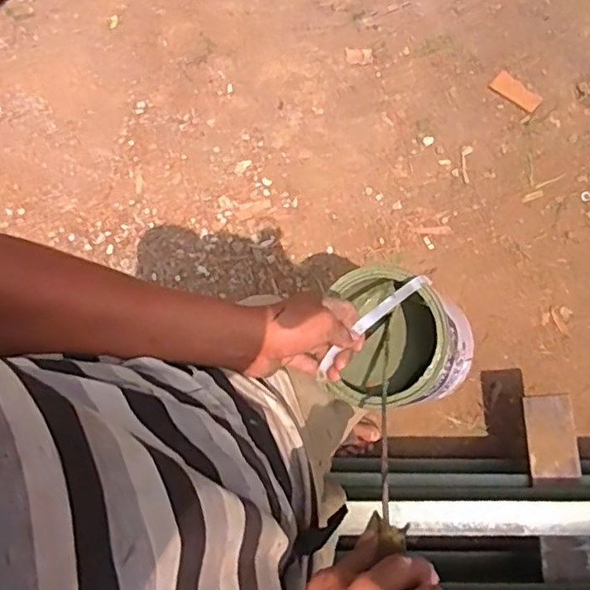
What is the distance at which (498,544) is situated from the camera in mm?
1279

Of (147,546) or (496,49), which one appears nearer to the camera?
(147,546)

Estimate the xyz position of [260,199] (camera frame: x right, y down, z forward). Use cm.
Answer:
(-8.2, -23.6, 142.5)

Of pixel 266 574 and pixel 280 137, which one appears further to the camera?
pixel 280 137

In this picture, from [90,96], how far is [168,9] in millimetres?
302

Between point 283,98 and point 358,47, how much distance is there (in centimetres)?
23.3

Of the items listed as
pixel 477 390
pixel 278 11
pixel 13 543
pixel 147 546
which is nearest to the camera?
pixel 13 543

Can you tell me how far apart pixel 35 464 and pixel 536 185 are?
1341 mm

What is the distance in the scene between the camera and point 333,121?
1.42m

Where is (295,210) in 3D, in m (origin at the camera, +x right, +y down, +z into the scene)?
(0.004, -0.206, 1.412)

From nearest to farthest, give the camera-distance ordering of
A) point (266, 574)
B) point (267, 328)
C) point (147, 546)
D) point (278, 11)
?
point (147, 546)
point (266, 574)
point (267, 328)
point (278, 11)

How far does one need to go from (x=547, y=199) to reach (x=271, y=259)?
0.67m

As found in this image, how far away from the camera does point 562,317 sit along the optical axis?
4.331ft

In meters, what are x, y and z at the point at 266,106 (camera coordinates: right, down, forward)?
(-0.072, -0.475, 1.449)

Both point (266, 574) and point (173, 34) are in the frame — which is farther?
point (173, 34)

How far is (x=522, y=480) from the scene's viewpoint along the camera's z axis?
1109 mm

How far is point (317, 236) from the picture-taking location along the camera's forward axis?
1.40 metres

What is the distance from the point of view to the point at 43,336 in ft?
1.47

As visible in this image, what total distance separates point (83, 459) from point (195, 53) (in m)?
1.40

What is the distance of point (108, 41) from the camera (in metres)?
1.50

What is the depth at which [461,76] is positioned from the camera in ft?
4.58

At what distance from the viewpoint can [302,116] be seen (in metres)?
1.43

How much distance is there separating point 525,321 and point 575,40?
73.4 centimetres
